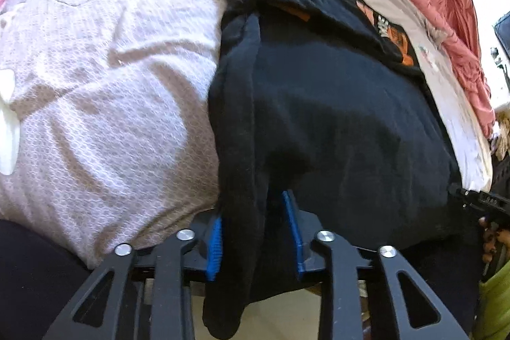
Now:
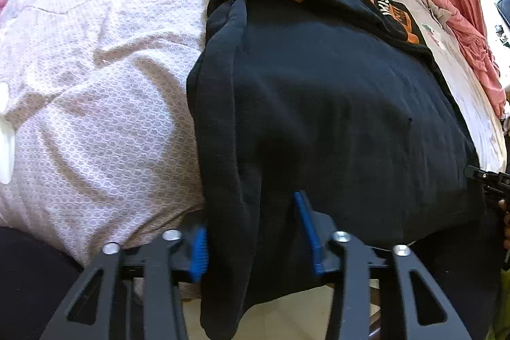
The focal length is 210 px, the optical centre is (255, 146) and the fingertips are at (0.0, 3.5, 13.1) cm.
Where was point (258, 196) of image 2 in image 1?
[265, 202]
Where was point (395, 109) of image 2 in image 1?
[386, 130]
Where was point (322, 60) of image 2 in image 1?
[325, 81]
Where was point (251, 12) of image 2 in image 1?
[263, 28]
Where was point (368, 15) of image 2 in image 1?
[368, 37]
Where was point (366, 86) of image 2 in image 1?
[363, 107]
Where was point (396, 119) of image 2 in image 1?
[387, 139]
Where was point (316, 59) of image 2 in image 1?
[320, 80]
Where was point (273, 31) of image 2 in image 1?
[283, 49]
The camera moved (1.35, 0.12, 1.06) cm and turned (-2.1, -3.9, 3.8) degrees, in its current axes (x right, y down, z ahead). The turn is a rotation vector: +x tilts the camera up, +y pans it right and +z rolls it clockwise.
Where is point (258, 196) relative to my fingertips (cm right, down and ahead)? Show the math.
In image 1: (265, 202)
Lens distortion: small
With the camera's turn undone = (265, 202) rotated by (2.1, 3.9, -3.8) degrees = (283, 193)
Disparity in x = 283 - 258 = 25 px
Pixels from centre = 283 - 255 = 28 px
Depth = (focal length * move right - pixels from centre * move ahead) / disparity = (210 * 1.35 - 28 * 1.06) / 25 = (283.5 - 29.68) / 25 = 253.82 / 25 = 10.2 cm
Right of the camera = (x - centre x) * depth / focal length = (258 - 255) * 10.2 / 210 = 0.1 cm
Down from the camera = (y - centre y) * depth / focal length = (196 - 146) * 10.2 / 210 = 2.4 cm
Offset = (right, down, depth) - fingertips = (0.1, 2.4, 10.2) - (0.0, 3.5, 13.1) = (0.1, -1.1, -2.9) cm
Would the fingertips close on that exact spot? maybe
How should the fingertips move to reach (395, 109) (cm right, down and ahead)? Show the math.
In image 1: (386, 130)
Lens distortion: too large to triangulate
Estimated depth ≈ 14.8 cm
Right of the camera ≈ 11.9 cm
Down from the camera ≈ -3.1 cm
Offset = (right, down, depth) - fingertips = (11.9, -3.1, 14.8) - (0.0, 3.5, 13.1) = (11.9, -6.6, 1.7) cm
Would the fingertips close on that exact spot? no
